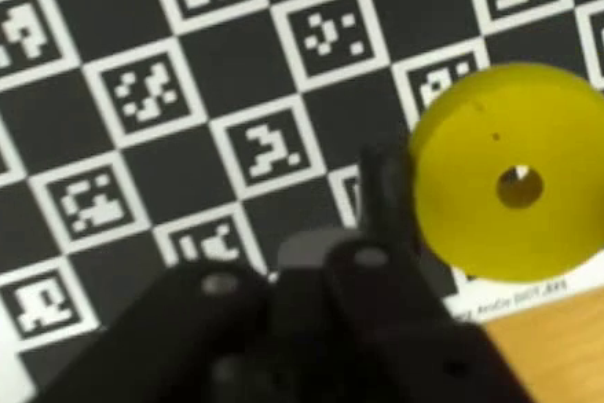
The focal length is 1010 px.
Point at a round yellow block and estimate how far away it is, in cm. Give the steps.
Position in the image: (519, 229)
Edges: (522, 63), (522, 281)
Apparent size = 281 - 63 = 218 px
Actual size ~ 3.6 cm
Depth = focal length * actual size / apparent size = 1010 * 3.6 / 218 = 16.7 cm
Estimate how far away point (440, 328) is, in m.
0.104
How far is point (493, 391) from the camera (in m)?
0.093
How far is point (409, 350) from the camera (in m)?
0.099
